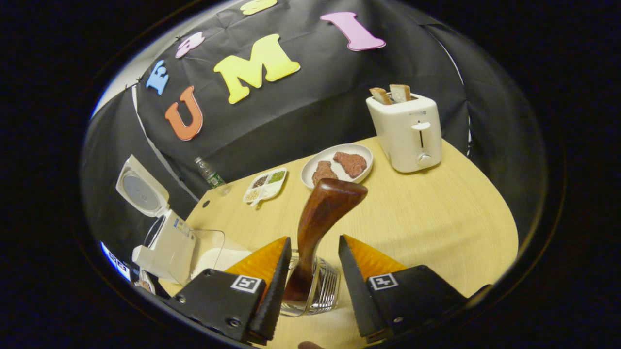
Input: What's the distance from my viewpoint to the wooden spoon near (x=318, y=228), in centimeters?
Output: 9.2 centimeters
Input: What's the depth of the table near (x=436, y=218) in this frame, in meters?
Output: 0.179 meters
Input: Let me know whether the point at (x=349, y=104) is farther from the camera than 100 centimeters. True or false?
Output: False
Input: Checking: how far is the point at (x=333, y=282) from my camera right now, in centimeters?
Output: 15.0 centimeters
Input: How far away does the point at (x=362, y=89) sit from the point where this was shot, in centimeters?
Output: 47.7 centimeters
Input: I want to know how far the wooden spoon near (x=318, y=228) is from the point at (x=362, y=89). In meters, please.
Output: 0.596 meters
